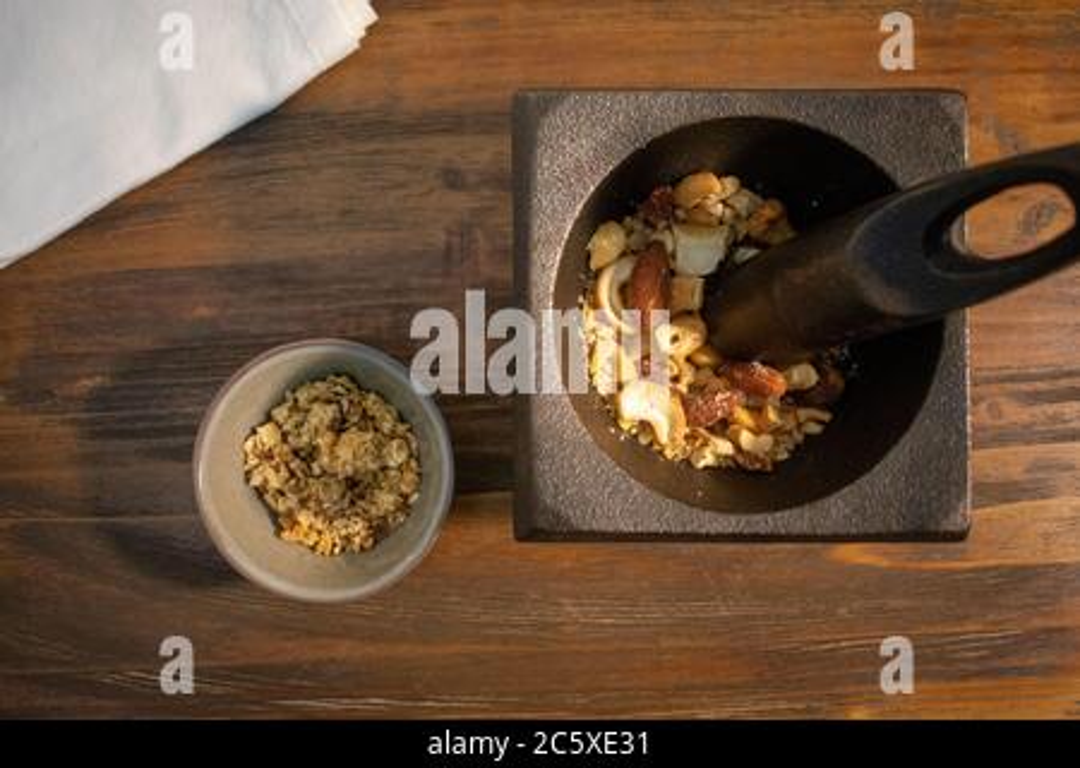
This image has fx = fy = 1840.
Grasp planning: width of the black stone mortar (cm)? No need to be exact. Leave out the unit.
13
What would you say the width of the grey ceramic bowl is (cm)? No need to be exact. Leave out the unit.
8
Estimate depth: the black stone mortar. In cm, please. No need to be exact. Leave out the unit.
52
